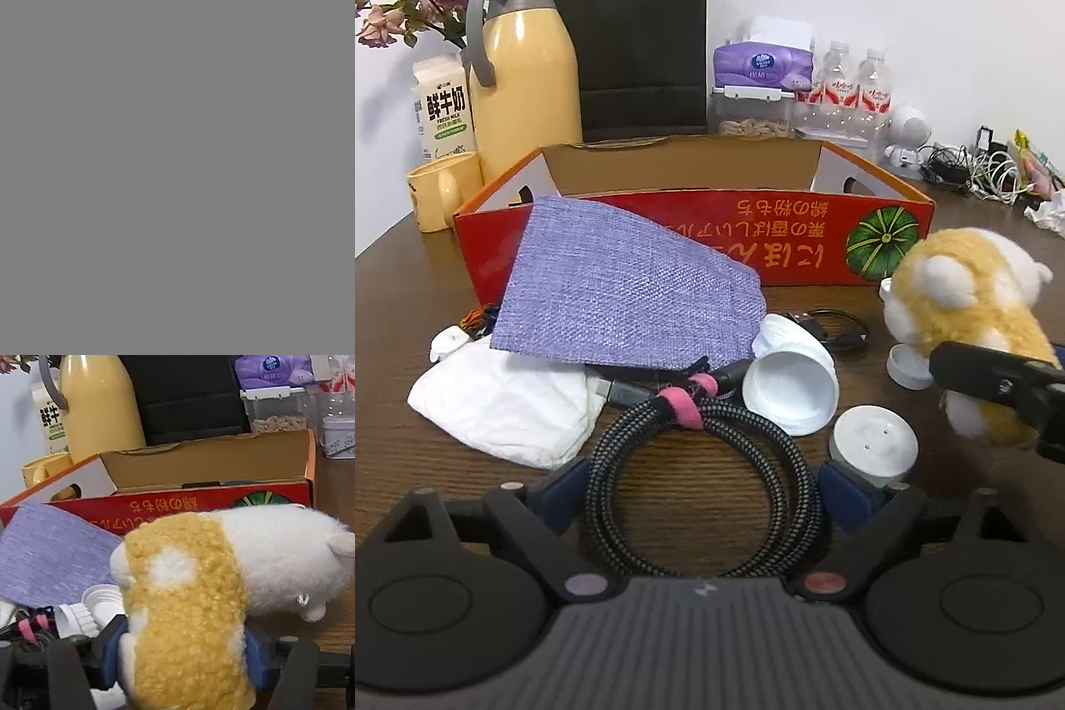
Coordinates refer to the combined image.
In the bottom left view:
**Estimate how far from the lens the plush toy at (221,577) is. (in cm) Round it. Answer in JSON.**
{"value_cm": 12}

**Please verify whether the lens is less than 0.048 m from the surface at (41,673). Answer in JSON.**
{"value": false}

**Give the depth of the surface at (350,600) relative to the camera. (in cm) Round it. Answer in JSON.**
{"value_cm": 22}

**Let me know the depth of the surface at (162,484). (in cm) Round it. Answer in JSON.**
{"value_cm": 53}

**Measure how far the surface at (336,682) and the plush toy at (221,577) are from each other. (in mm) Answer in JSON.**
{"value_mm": 54}

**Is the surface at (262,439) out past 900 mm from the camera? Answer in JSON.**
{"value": false}

